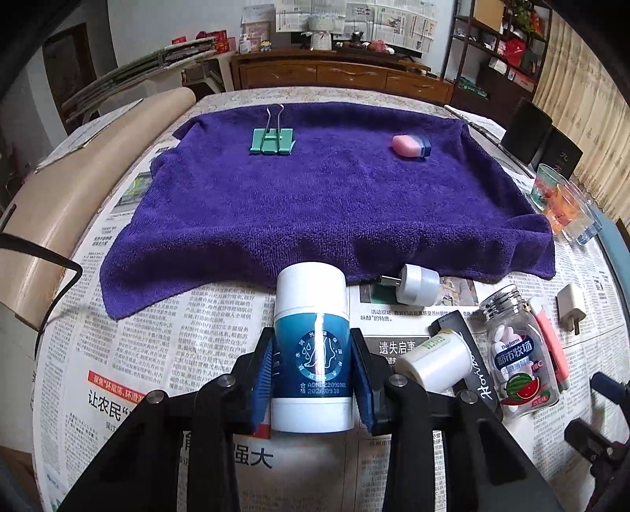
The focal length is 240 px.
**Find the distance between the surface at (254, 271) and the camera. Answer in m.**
0.13

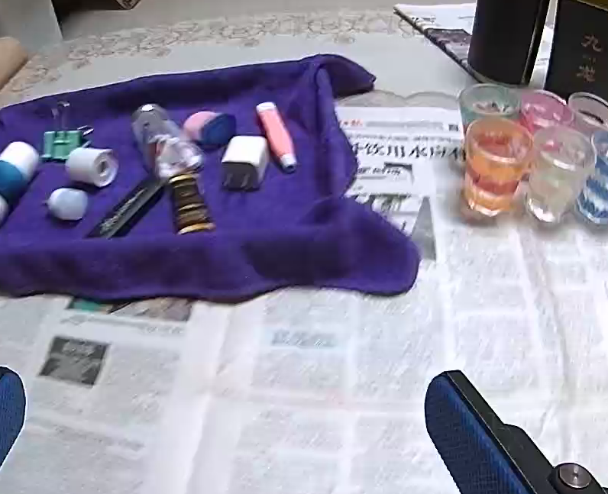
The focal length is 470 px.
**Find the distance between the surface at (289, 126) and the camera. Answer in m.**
0.38

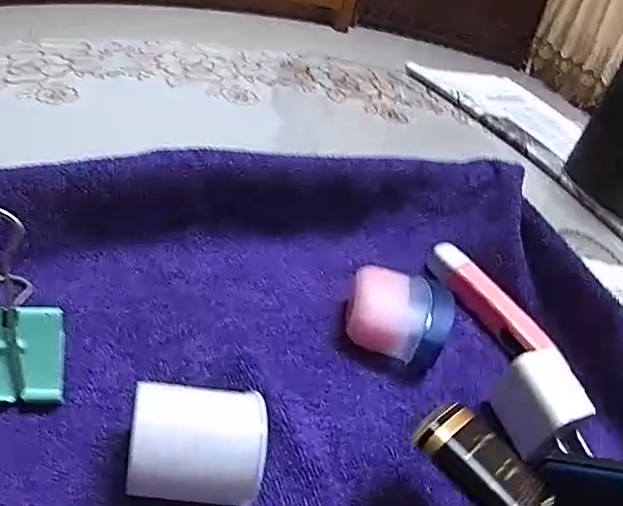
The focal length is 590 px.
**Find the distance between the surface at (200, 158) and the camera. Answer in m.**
0.21

